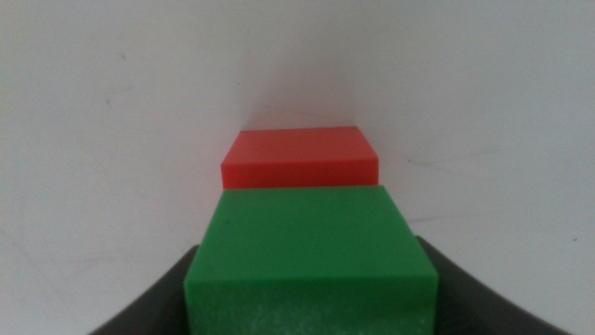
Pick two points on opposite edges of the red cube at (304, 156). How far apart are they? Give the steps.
Actual size ≈ 5.2 cm
Opposite edges: (224, 159), (377, 155)
Size in pixels = √((377 - 224)² + (159 - 155)²) = 153 px
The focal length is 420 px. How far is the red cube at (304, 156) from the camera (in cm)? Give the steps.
Depth = focal length × actual size / size in pixels = 420 × 5.2 / 153 = 14.3 cm
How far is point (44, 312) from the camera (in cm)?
19.1
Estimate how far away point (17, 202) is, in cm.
17.9
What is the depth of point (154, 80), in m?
0.170
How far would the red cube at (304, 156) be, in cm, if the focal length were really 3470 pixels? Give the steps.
Depth = focal length × actual size / size in pixels = 3470 × 5.2 / 153 = 117.9 cm
